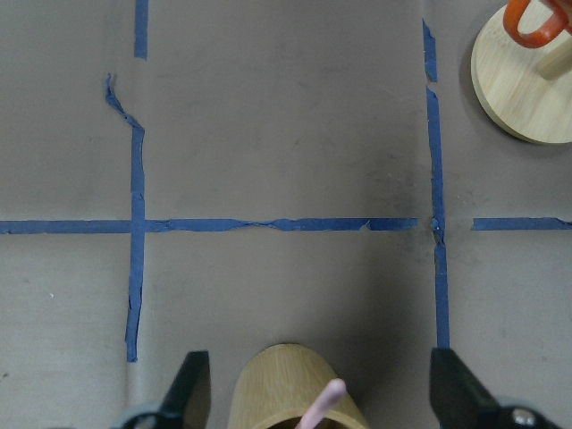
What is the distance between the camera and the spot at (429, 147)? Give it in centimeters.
Around 33.5cm.
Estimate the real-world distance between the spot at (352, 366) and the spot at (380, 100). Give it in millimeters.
Straight line: 212mm.
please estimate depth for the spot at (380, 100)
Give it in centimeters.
Its depth is about 33.6cm.
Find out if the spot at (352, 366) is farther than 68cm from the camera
no
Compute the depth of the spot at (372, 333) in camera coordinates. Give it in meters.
It's about 0.320m away.
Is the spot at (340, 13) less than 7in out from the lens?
no
